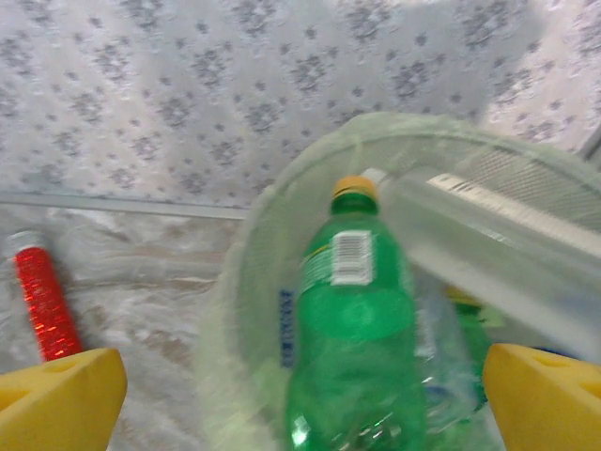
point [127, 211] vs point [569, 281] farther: point [127, 211]
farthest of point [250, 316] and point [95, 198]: point [95, 198]
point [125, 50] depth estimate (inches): 16.2
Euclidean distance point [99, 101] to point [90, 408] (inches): 19.2
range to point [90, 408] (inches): 3.2
